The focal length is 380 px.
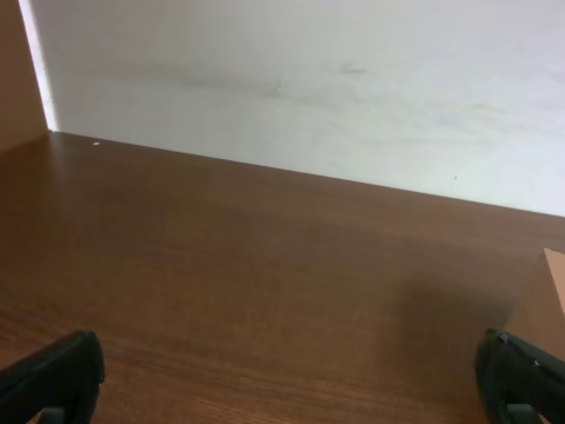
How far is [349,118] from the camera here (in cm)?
58.5

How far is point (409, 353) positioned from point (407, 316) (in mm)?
47

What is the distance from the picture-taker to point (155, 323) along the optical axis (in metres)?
0.329

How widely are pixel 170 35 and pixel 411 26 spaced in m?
0.354

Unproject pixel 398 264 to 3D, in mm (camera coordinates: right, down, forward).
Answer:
(132, 60, 432)

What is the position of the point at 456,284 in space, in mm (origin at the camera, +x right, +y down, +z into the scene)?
(188, 79, 408)

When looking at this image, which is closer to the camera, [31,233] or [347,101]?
[31,233]

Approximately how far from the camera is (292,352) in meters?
0.312

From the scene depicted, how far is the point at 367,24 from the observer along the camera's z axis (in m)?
0.517

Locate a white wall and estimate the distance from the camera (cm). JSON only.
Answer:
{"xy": [385, 83], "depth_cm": 54.9}

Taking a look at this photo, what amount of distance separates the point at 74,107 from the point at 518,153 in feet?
2.416

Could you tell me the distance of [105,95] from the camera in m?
0.659

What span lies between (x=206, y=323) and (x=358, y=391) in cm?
13.8

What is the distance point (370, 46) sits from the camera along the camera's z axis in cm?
53.0

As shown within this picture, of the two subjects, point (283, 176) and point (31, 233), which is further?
point (283, 176)

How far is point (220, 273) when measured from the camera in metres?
0.393

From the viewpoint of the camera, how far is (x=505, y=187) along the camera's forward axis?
0.581m

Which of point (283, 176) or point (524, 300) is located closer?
point (524, 300)
